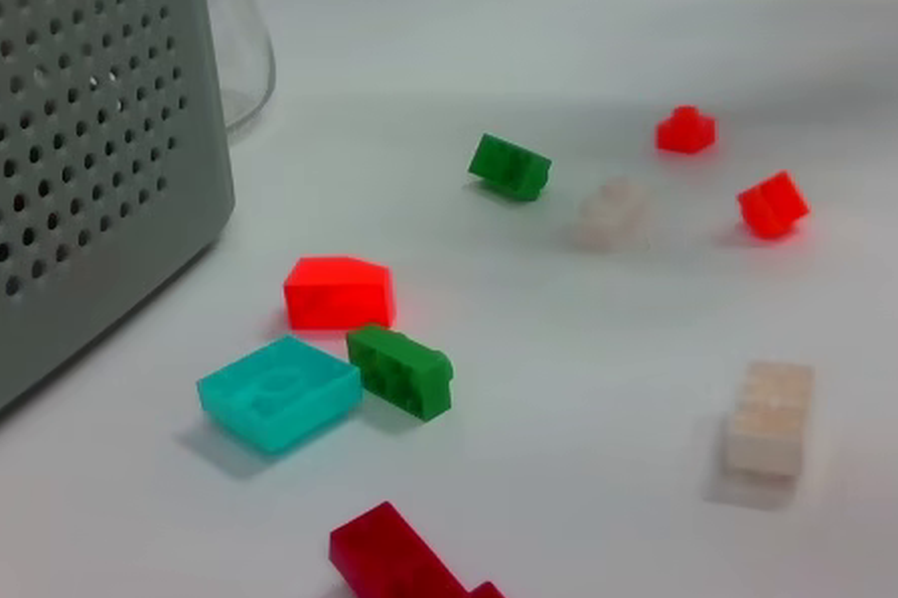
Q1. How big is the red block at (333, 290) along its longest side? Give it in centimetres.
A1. I'd put the red block at (333, 290) at 3.3 centimetres.

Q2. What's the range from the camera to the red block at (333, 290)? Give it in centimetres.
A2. 36.7 centimetres from the camera.

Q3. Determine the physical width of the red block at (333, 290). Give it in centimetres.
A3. roughly 2.2 centimetres

